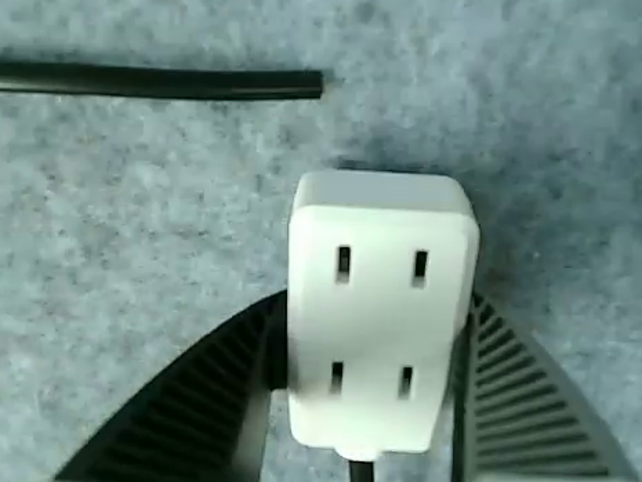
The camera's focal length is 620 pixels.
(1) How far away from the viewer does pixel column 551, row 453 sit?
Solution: 8.5 centimeters from the camera.
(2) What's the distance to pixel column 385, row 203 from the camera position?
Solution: Maybe 10.3 centimeters.
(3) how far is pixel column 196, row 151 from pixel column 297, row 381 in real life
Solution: approx 4.8 centimeters
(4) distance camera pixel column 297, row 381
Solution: About 11.9 centimeters.
